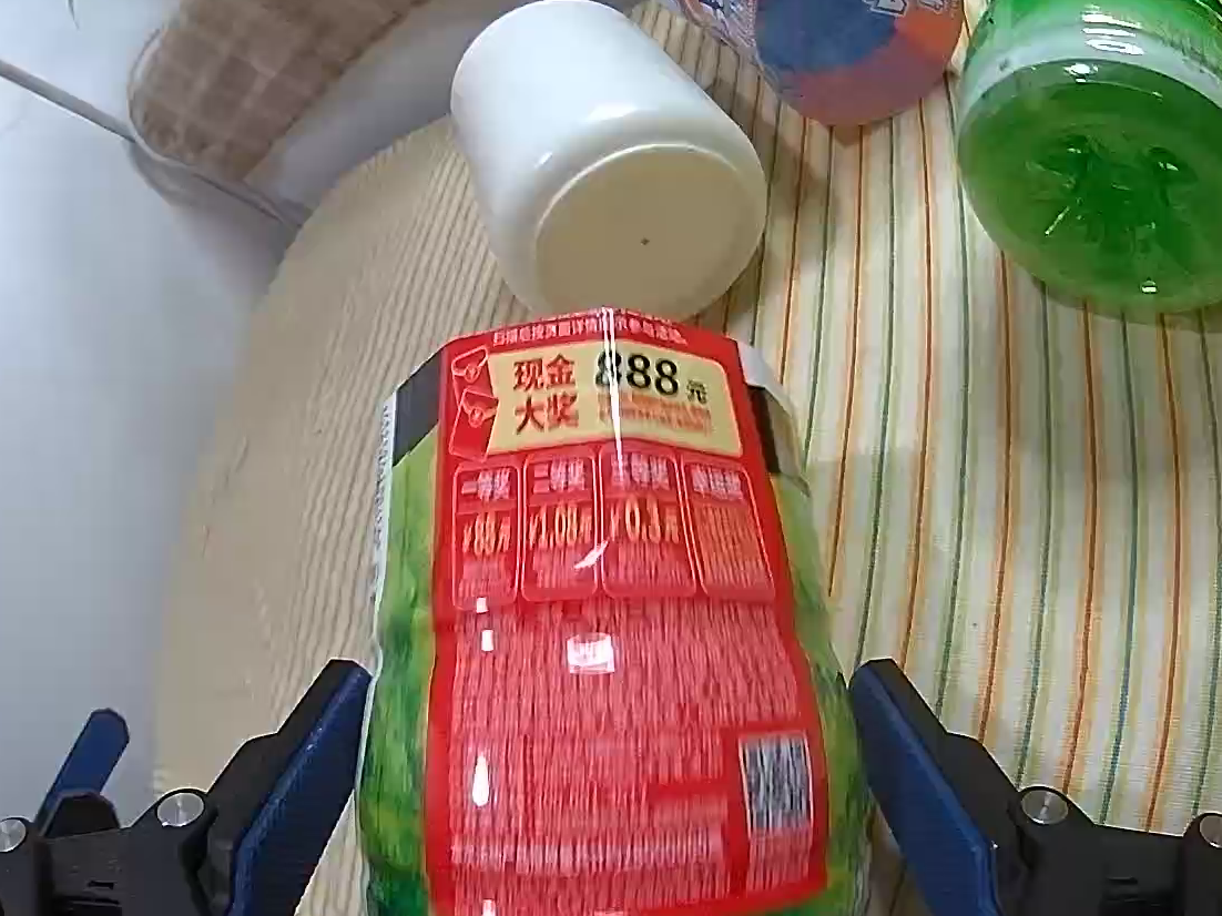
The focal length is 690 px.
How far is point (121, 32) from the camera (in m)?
0.384
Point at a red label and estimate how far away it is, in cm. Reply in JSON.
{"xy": [612, 677], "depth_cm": 7.8}
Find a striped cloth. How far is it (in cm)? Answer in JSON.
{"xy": [1067, 588], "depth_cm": 10.1}
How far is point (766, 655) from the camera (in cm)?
8.3
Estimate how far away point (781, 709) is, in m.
0.081
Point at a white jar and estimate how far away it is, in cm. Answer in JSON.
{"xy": [612, 155], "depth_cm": 11.5}
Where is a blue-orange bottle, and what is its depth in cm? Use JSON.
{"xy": [801, 0], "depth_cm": 12.0}
